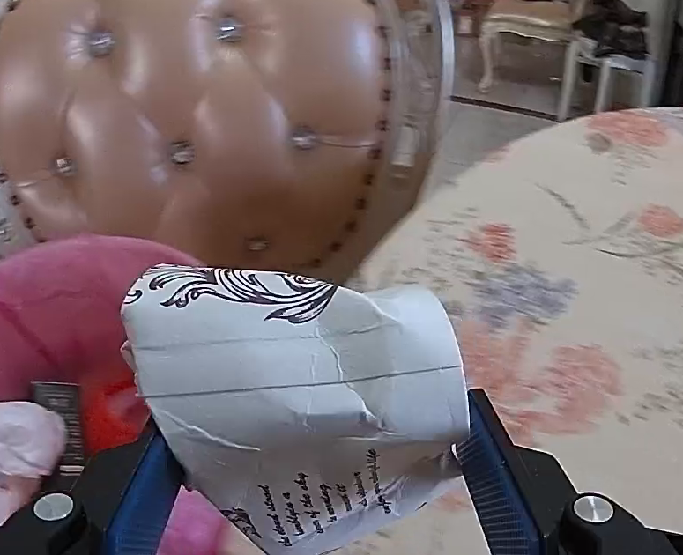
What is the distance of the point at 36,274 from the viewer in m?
0.333

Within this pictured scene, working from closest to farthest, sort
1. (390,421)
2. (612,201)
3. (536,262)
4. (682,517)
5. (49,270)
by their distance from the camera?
(390,421)
(682,517)
(49,270)
(536,262)
(612,201)

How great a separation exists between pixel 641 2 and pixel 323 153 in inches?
92.62

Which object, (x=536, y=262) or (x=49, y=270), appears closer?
(x=49, y=270)

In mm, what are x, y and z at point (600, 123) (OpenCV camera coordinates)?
(306, -179, 570)

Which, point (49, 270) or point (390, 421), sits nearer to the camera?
point (390, 421)

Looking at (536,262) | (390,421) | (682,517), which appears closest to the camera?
(390,421)

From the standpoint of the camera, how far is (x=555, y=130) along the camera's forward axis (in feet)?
1.821

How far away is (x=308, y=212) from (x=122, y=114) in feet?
0.695

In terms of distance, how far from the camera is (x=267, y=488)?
0.328 feet

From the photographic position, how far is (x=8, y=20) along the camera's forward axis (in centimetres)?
41.7

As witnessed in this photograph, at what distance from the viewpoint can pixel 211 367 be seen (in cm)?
10.0

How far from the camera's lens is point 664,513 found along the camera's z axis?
222 mm

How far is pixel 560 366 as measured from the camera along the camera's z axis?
303 mm

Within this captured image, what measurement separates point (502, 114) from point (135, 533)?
2756 mm

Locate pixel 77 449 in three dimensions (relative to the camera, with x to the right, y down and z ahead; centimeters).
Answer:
(-18.8, 12.4, 34.3)

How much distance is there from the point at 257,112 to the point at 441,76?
0.182 m

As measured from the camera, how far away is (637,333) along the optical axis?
320mm

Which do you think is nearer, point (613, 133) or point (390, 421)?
point (390, 421)

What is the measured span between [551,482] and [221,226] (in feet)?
1.599

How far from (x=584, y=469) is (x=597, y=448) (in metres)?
0.016

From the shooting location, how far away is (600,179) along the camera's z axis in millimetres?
472

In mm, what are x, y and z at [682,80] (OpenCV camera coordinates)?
(1400, -793, 1796)
